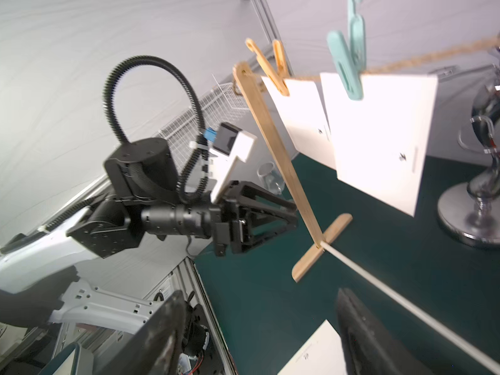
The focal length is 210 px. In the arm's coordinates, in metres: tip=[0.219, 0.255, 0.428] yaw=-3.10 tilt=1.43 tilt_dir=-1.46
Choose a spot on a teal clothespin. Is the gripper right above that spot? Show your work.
Teal clothespin: at (348, 56)
Going straight down, the gripper lands: below the picture
Gap right in the picture: about 0.094 m
Gap up in the picture: about 0.138 m
Picture right, in the arm's axes = (cos(yaw), sin(yaw)) = (cos(-3.10), sin(-3.10)) = (-0.999, -0.042)
Picture up, in the arm's axes = (-sin(yaw), cos(yaw)) = (0.042, -0.999)
Move = gap right * picture right + gap up * picture up = 0.094 * (-0.999, -0.042) + 0.138 * (0.042, -0.999) = (-0.088, -0.142) m
Goal = tip + move = (0.219, 0.255) + (-0.088, -0.142) = (0.131, 0.113) m
Length of the move = sqrt((-0.088)^2 + (-0.142)^2) = 0.167 m
Lined up (within 0.02 m)? 0.167 >= 0.02, so no
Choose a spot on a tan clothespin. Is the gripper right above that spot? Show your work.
Tan clothespin: at (277, 77)
Going straight down, the gripper lands: below the picture
Gap right in the picture: about 0.038 m
Gap up in the picture: about 0.237 m
Picture right, in the arm's axes = (cos(yaw), sin(yaw)) = (cos(-3.10), sin(-3.10)) = (-0.999, -0.042)
Picture up, in the arm's axes = (-sin(yaw), cos(yaw)) = (0.042, -0.999)
Move = gap right * picture right + gap up * picture up = 0.038 * (-0.999, -0.042) + 0.237 * (0.042, -0.999) = (-0.028, -0.238) m
Goal = tip + move = (0.219, 0.255) + (-0.028, -0.238) = (0.191, 0.017) m
Length of the move = sqrt((-0.028)^2 + (-0.238)^2) = 0.240 m
Lined up (within 0.02 m)? 0.240 >= 0.02, so no
